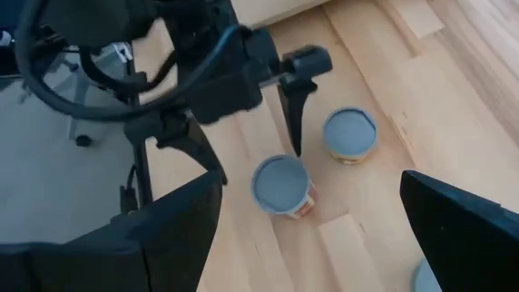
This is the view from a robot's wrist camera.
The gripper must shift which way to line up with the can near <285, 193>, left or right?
Left
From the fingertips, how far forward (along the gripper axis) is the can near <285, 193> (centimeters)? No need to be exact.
17 centimeters
